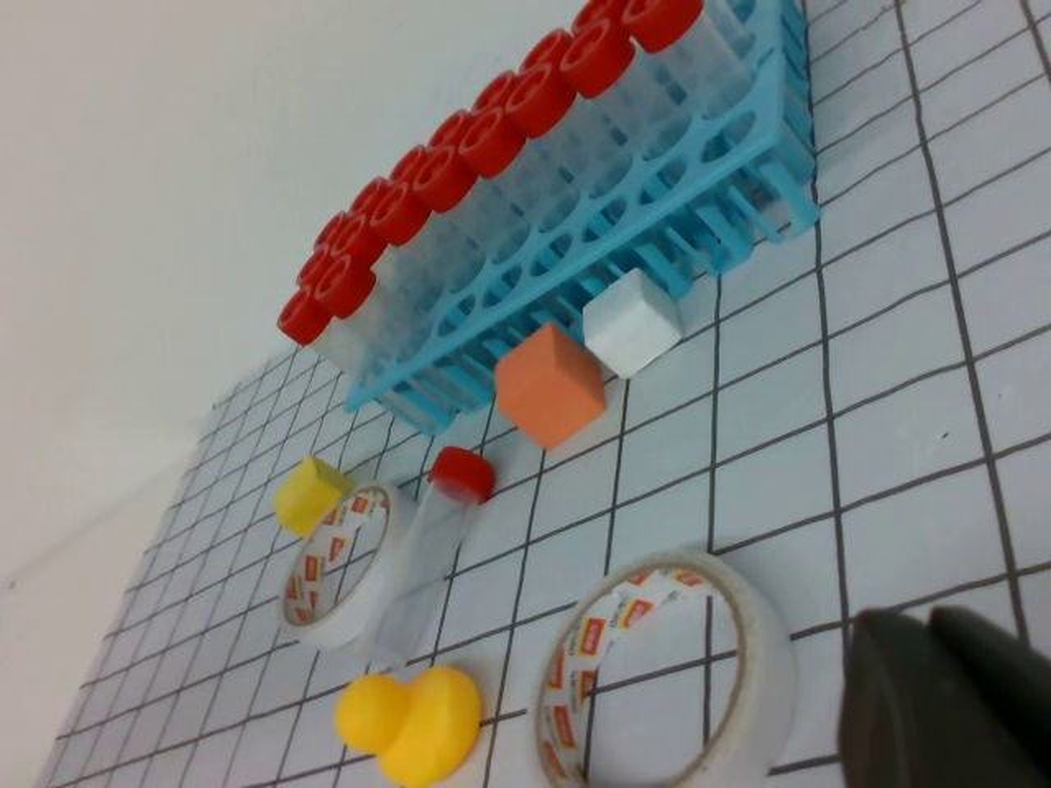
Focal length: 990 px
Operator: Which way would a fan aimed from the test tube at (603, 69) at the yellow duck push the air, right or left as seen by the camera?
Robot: left
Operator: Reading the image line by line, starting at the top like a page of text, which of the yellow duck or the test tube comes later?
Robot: the yellow duck
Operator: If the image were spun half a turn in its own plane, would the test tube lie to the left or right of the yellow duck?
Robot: left
